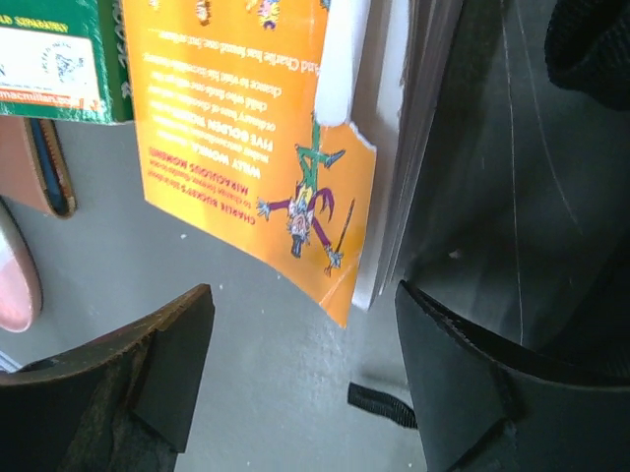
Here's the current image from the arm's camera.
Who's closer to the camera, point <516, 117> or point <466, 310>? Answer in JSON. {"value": "point <516, 117>"}
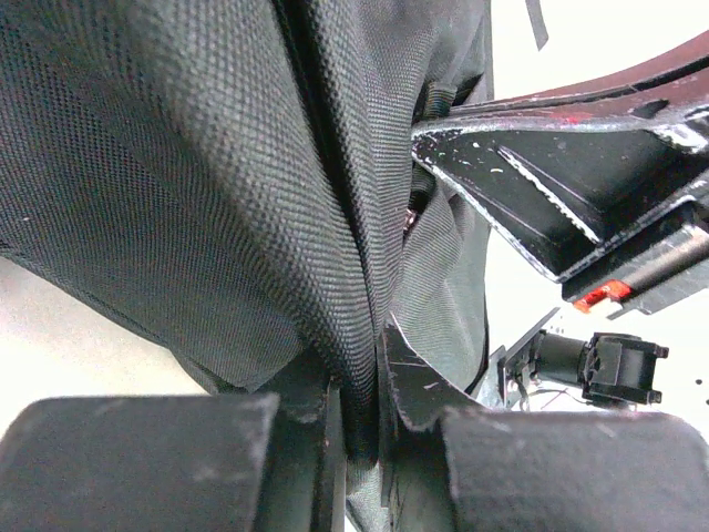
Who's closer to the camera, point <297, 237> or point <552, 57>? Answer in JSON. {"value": "point <297, 237>"}
